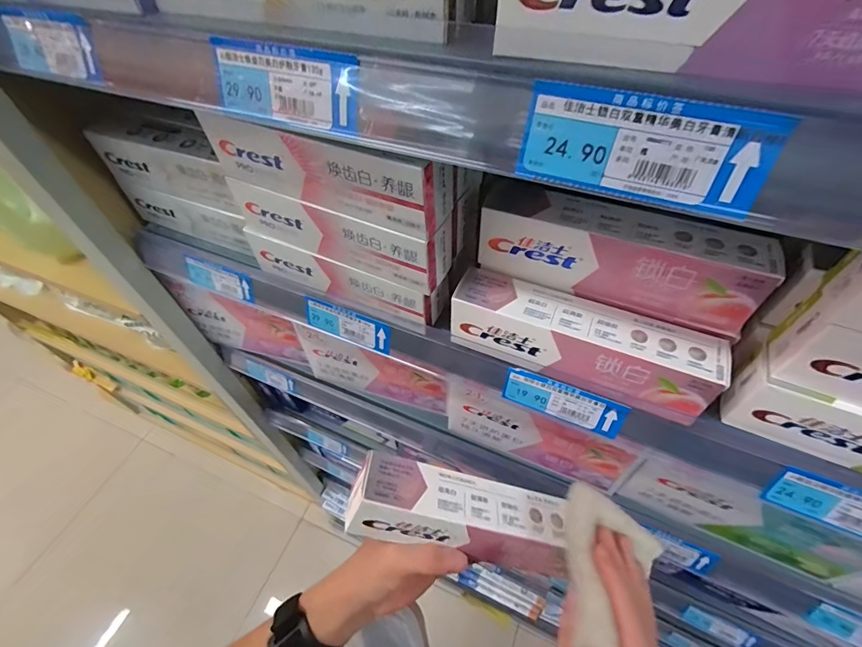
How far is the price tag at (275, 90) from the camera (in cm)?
22.9
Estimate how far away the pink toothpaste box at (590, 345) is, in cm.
32.6
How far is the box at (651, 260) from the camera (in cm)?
31.3
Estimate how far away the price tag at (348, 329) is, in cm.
41.4
